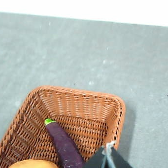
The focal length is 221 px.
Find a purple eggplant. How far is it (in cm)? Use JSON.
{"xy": [64, 147], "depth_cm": 37.5}
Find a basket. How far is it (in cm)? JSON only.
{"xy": [81, 106], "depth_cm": 44.7}
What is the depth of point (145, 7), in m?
0.645
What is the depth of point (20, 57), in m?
0.599
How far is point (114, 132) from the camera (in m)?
0.377
